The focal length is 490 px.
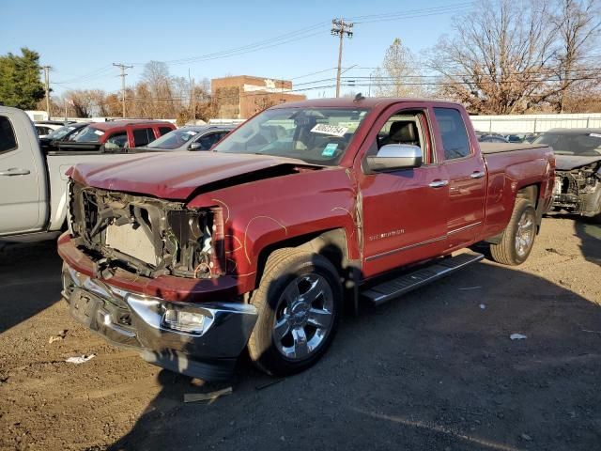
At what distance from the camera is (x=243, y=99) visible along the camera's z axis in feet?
229

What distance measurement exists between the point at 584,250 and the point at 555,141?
14.0ft

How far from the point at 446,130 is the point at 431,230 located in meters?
1.13

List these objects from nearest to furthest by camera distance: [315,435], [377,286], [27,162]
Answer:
[315,435]
[377,286]
[27,162]

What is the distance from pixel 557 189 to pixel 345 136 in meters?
6.93

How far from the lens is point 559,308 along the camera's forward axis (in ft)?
16.8

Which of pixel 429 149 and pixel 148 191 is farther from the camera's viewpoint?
pixel 429 149

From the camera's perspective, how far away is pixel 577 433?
9.93 feet

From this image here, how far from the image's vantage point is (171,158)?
3.92 metres

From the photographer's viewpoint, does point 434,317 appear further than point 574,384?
Yes

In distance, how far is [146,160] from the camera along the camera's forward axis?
3.91 metres

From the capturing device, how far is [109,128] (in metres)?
11.3

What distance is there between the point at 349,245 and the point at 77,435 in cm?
224

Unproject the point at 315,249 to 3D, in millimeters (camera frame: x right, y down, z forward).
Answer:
(120, 186, 3801)

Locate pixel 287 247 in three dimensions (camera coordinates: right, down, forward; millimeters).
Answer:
(-94, 163, 3617)

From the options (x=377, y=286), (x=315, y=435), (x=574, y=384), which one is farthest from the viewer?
(x=377, y=286)

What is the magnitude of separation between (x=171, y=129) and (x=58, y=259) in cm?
660

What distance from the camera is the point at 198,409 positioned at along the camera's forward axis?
10.6 feet

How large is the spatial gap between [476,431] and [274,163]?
2.18m

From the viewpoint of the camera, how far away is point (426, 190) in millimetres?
4500

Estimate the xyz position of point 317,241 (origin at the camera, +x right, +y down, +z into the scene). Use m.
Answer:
(0.14, 0.12, 3.81)

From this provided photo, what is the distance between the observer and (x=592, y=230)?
917 cm

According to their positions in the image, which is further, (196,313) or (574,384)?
(574,384)
